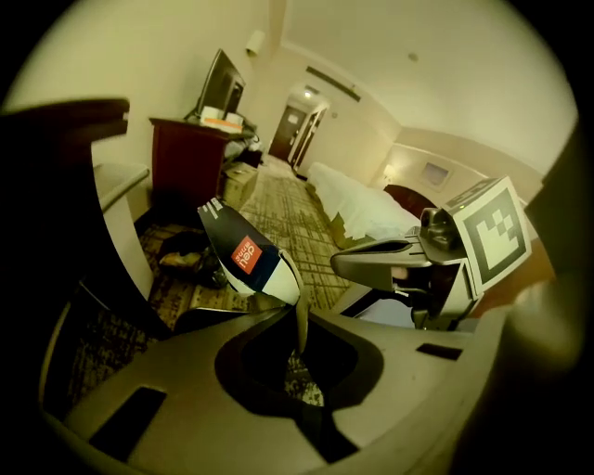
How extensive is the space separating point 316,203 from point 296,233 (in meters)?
1.092

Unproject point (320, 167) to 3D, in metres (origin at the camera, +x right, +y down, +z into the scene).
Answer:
(0.476, -1.185, 2.341)

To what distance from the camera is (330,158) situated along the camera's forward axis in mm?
3296

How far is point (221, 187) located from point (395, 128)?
15.759 feet

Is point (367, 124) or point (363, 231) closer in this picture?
point (363, 231)

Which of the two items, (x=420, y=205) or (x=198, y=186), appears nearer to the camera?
(x=198, y=186)

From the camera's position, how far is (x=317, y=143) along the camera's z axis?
3062mm

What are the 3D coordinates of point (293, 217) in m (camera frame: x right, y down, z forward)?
(-0.003, -0.191, 1.643)

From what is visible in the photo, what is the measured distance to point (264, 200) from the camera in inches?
66.06

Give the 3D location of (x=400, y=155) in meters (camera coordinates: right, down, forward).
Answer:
(2.899, -2.137, 2.979)

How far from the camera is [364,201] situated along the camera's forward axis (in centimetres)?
131.1

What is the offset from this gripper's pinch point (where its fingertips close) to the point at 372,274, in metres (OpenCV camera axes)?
(0.066, -0.015, 0.009)

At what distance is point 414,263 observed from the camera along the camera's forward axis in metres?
0.094

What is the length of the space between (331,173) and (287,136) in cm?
305.8

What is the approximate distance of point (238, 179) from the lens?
3.572 feet

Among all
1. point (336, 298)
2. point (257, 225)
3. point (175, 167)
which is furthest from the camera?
point (257, 225)

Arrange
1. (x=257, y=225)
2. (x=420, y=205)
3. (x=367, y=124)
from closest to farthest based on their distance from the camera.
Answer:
(x=257, y=225)
(x=420, y=205)
(x=367, y=124)

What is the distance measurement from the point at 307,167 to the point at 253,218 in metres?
2.720

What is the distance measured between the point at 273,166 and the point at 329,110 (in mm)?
1954

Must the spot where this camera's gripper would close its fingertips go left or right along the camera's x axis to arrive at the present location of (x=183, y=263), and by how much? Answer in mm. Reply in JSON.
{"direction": "left", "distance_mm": 590}

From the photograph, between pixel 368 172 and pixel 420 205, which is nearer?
pixel 420 205

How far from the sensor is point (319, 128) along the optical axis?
2863mm

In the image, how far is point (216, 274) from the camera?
0.655 metres

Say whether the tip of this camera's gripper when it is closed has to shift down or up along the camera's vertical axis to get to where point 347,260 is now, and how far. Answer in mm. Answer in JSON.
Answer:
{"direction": "up", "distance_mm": 26}

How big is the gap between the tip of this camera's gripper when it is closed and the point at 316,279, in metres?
0.961

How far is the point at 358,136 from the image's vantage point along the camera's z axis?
303.0 cm

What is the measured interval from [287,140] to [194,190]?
4.334 meters
